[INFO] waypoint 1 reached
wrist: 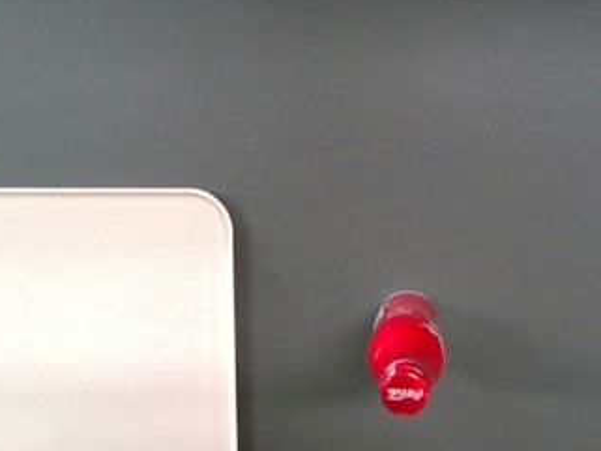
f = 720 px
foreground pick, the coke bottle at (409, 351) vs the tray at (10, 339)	The coke bottle
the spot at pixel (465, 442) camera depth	23.0 inches
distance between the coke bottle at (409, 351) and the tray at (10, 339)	14.3 inches
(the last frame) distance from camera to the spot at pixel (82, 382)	24.7 inches
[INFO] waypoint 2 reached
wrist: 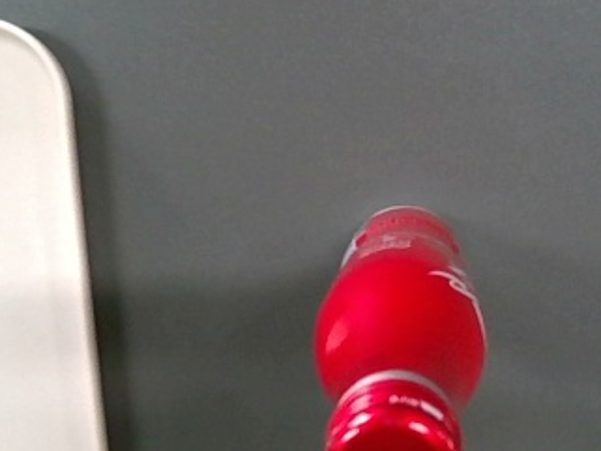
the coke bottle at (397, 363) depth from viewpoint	6.6 inches
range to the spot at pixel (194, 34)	12.4 inches
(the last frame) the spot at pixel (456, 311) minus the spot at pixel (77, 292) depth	-5.8 inches
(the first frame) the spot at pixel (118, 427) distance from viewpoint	24.6 inches
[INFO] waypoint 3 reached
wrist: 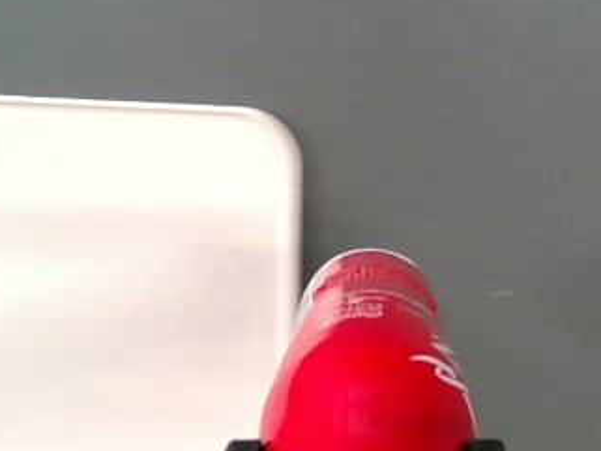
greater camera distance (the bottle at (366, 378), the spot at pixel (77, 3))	The spot at pixel (77, 3)
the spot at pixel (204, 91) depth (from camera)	17.5 inches
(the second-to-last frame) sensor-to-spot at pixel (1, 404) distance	14.0 inches
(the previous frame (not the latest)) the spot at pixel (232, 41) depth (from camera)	12.3 inches
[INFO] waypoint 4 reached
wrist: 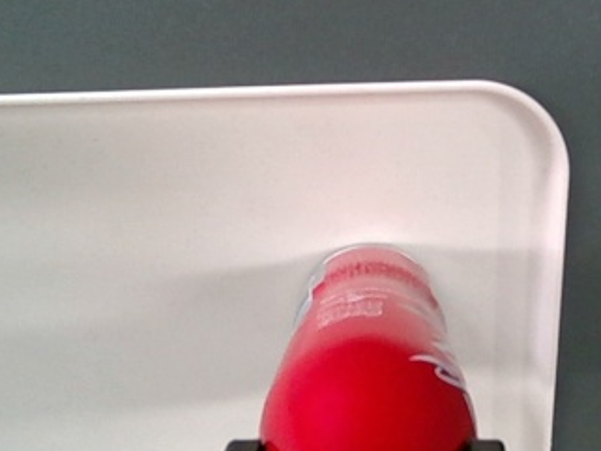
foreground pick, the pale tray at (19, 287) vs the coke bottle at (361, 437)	The coke bottle
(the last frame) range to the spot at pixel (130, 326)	11.2 inches
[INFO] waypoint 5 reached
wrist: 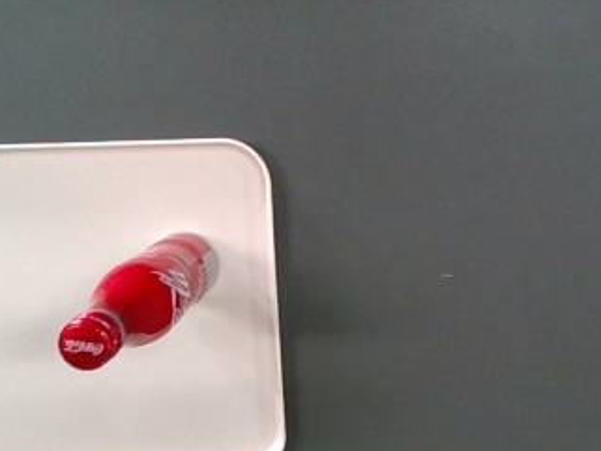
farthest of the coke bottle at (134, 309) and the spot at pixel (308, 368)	The spot at pixel (308, 368)
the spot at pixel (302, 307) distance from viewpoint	22.3 inches
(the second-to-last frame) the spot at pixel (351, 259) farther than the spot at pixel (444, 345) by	2.8 inches
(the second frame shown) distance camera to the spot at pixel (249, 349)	13.2 inches
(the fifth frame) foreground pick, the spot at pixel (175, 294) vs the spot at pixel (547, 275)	The spot at pixel (175, 294)
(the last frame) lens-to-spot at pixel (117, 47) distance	21.6 inches
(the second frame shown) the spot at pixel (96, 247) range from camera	13.3 inches
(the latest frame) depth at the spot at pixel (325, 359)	22.5 inches
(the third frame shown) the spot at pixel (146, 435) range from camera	19.9 inches
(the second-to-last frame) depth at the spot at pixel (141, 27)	9.8 inches
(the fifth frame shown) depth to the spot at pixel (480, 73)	20.7 inches
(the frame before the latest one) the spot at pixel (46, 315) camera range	11.2 inches
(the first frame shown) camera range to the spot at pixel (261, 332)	23.7 inches
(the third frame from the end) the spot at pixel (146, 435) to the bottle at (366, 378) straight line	15.3 inches
